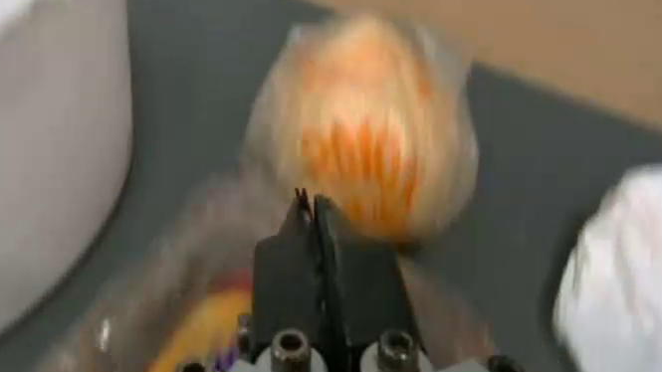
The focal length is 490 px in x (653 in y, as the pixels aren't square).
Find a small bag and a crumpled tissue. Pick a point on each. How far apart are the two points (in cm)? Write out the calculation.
Small bag: pixel (366, 124), depth ≈ 16.6 cm
Crumpled tissue: pixel (659, 308), depth ≈ 16.3 cm
Difference across the image ≈ 11.0 cm
Depth difference = 16.6 - 16.3 = 0.3 cm
Total distance = √(difference across the image² + depth difference²) = √(11.0² + 0.3²) = 11.0 cm
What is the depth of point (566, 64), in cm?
28.2
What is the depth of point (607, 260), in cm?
17.2
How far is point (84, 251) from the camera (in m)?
0.203
